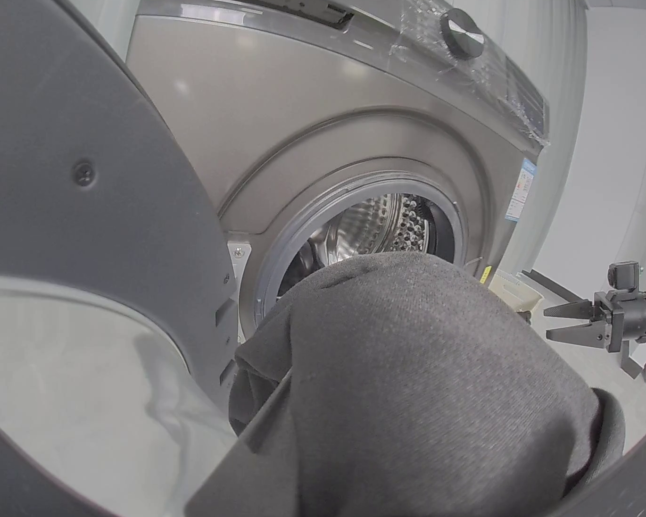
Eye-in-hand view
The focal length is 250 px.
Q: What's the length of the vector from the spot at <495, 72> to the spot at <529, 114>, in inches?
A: 4.4 in
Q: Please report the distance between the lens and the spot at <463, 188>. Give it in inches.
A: 11.9 in
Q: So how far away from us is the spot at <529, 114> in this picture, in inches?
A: 10.4 in
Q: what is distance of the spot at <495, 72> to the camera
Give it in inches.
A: 8.5 in
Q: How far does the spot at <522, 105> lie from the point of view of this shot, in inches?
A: 10.0 in
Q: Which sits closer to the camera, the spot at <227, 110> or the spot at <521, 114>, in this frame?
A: The spot at <227, 110>
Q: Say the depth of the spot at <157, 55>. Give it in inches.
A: 4.8 in
